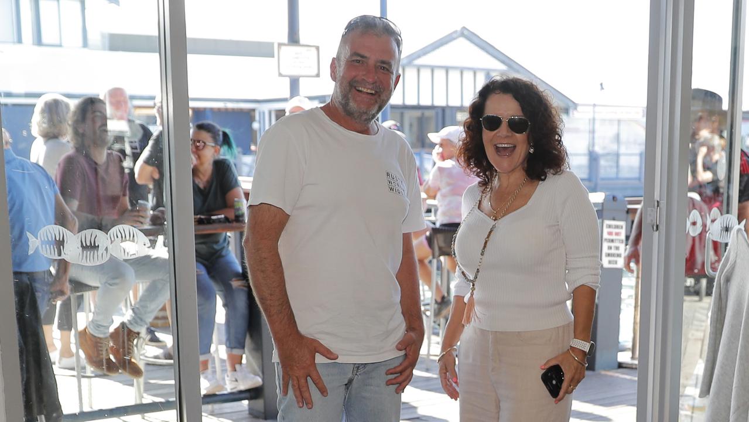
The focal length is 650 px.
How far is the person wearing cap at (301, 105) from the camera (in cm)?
457.0
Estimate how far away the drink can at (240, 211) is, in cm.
361.3
